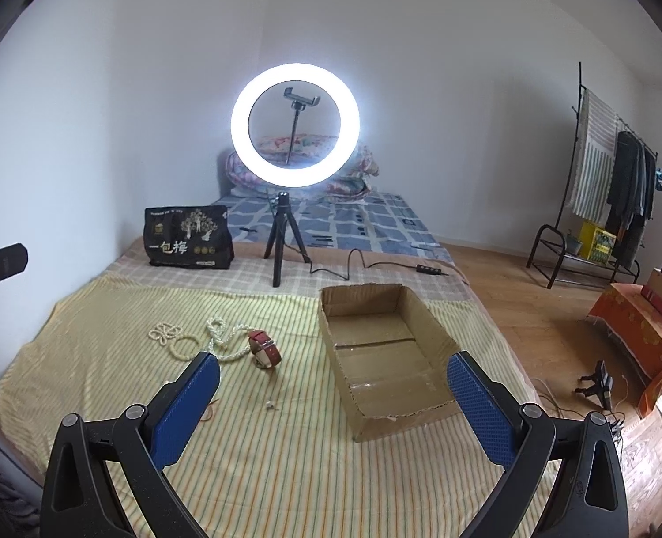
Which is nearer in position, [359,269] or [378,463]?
[378,463]

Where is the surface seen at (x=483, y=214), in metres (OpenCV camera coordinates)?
(1.119, -0.410, 1.749)

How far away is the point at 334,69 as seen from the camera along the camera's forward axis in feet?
4.523

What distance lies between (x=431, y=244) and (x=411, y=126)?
40.38 inches

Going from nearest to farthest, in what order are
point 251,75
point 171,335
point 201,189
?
point 171,335 < point 201,189 < point 251,75

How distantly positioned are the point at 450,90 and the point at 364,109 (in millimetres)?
601

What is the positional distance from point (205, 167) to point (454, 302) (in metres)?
1.125

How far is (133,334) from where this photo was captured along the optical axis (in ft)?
1.236

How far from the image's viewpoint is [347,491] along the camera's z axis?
0.716 ft

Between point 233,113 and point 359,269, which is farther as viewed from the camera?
point 359,269

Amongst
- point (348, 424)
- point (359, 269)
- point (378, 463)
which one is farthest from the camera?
point (359, 269)

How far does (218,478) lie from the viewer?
212 millimetres

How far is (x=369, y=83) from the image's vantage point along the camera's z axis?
55.59 inches

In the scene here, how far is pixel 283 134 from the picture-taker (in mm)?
1569

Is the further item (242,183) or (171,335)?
(242,183)

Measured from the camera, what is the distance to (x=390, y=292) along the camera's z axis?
49.5 centimetres

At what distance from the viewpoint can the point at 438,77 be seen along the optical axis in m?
1.337

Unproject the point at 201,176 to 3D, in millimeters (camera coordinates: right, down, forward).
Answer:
(-572, -410, 1063)

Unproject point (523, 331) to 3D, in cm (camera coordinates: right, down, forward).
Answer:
(88.3, 28.4, 99.8)

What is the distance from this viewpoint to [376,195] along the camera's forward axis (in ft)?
5.294

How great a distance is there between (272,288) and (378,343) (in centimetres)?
26.1

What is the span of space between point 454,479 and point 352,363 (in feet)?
0.745

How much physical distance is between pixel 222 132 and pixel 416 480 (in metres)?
1.468
